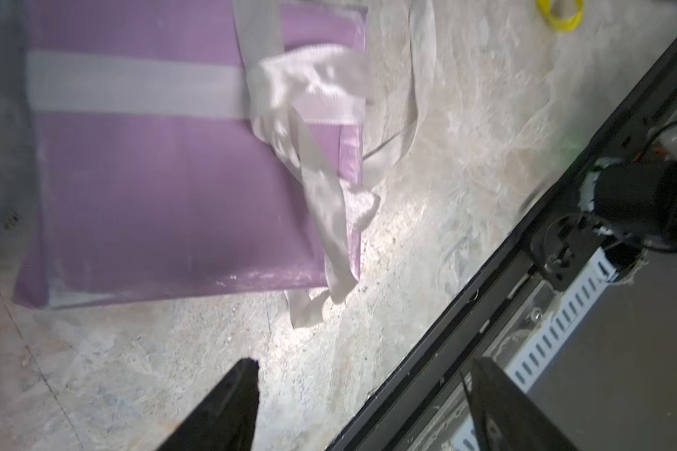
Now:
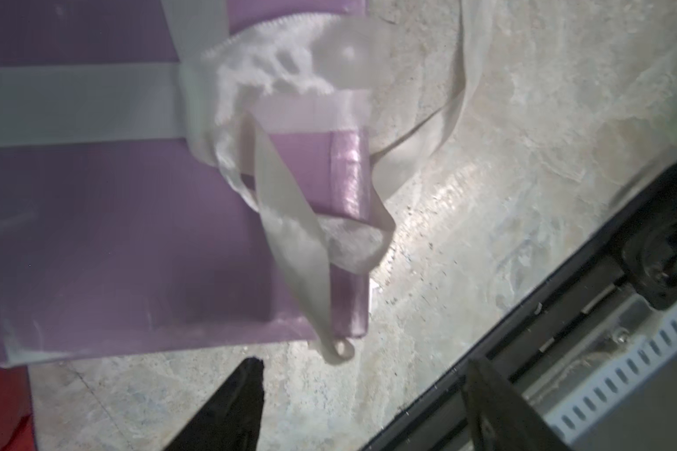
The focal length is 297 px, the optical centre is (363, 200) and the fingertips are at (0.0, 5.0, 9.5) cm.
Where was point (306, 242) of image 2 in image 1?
[330, 194]
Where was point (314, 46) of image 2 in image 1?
[336, 66]
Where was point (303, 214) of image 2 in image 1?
[329, 173]
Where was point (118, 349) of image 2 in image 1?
[154, 291]
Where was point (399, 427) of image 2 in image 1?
[368, 413]
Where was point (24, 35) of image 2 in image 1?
[131, 36]
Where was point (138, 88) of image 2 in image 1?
[211, 83]
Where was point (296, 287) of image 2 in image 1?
[323, 231]
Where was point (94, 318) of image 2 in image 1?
[138, 262]
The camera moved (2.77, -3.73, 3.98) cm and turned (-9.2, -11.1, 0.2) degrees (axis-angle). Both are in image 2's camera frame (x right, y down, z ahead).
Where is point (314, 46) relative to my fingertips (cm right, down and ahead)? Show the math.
Same point in image 1: (336, 66)
Lens distortion: small
Without the rotation = (336, 66) rotated by (9.2, 11.1, -0.2) degrees = (393, 3)
Parallax in x = 393 - 314 = 79 px
Pixels from centre = 393 - 363 = 30 px
Depth = (focal length · move right - pixels from centre · move ahead) / parallax = (297 · 2.77 - 30 · 3.98) / 79 = (822.69 - 119.4) / 79 = 703.29 / 79 = 8.9 cm
Right of the camera ≈ -1.5 cm
Down from the camera ≈ -4.3 cm
From the fingertips = (right, down, depth) - fingertips = (-1.5, -4.3, 8.9) - (0.0, 5.0, 9.5) = (-1.5, -9.3, -0.6) cm
Would closing now pinch that exact spot? no
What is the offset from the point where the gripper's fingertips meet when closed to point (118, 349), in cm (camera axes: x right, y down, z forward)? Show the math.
Same point in image 1: (154, 291)
Lens distortion: small
Without the rotation = (154, 291) rotated by (9.2, 11.1, -0.2) degrees = (236, 235)
Parallax in x = 236 - 118 = 118 px
Pixels from centre = 236 - 363 = -127 px
Depth = (focal length · move right - pixels from centre · move ahead) / parallax = (297 · 2.77 - (-127) · 3.98) / 118 = (822.69 - (-505.46)) / 118 = 1328.15 / 118 = 11.3 cm
Right of the camera ≈ -9.4 cm
Down from the camera ≈ 5.3 cm
From the fingertips = (right, down, depth) - fingertips = (-9.4, 5.3, 11.3) - (0.0, 5.0, 9.5) = (-9.4, 0.3, 1.8) cm
Would closing now pinch that exact spot? no
